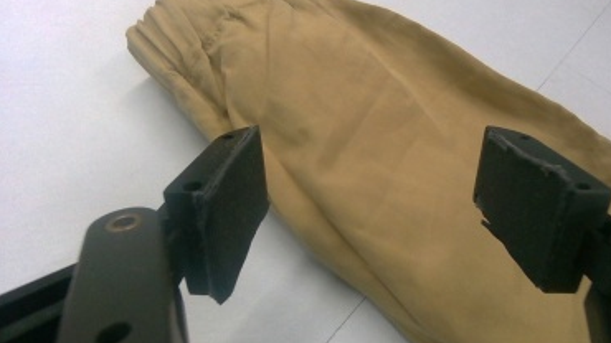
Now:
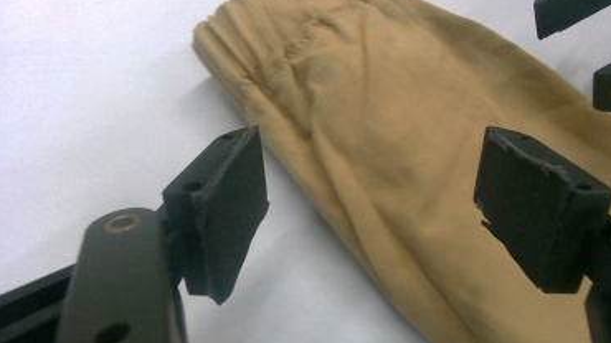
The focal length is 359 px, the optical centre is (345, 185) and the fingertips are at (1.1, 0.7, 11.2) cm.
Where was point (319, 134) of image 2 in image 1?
[232, 110]
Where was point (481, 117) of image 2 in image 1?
[386, 88]
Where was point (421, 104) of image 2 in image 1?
[322, 78]
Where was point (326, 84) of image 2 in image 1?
[234, 67]
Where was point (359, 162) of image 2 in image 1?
[266, 129]
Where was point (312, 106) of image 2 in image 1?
[225, 87]
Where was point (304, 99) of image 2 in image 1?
[220, 83]
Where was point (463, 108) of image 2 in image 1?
[366, 79]
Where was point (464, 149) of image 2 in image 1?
[367, 113]
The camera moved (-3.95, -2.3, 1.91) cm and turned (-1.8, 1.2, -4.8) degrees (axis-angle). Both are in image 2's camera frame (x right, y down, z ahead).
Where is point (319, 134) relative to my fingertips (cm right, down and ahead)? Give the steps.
In image 1: (232, 110)
Lens distortion: small
Corrected for the turn = (232, 110) rotated by (1.8, -1.2, 4.8) degrees = (230, 88)
Shift in x = 230 - 319 = -89 px
Pixels from centre = 230 - 345 = -115 px
Depth = (focal length * move right - pixels from centre * move ahead) / shift = (359 * (-3.95) - (-115) * 1.91) / (-89) = (-1418.05 - (-219.65)) / (-89) = -1198.4 / (-89) = 13.5 cm
Right of the camera = (x - centre x) * depth / focal length = (319 - 345) * 13.5 / 359 = -1.0 cm
Down from the camera = (y - centre y) * depth / focal length = (134 - 185) * 13.5 / 359 = -1.9 cm
From the fingertips = (right, down, depth) - fingertips = (-1.0, -1.9, 13.5) - (1.1, 0.7, 11.2) = (-2.1, -2.6, 2.3) cm
Between the fingers? no
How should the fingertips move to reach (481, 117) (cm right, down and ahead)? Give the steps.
In image 1: (386, 88)
Lens distortion: small
Corrected for the turn = (386, 88) rotated by (1.8, -1.2, 4.8) degrees = (387, 80)
Shift in x = 387 - 481 = -94 px
Pixels from centre = 387 - 345 = 42 px
Depth = (focal length * move right - pixels from centre * move ahead) / shift = (359 * (-3.95) - 42 * 1.91) / (-94) = (-1418.05 - 80.22) / (-94) = -1498.27 / (-94) = 15.9 cm
Right of the camera = (x - centre x) * depth / focal length = (481 - 345) * 15.9 / 359 = 6.0 cm
Down from the camera = (y - centre y) * depth / focal length = (117 - 185) * 15.9 / 359 = -3.0 cm
From the fingertips = (right, down, depth) - fingertips = (6.0, -3.0, 15.9) - (1.1, 0.7, 11.2) = (4.9, -3.7, 4.7) cm
Between the fingers? no
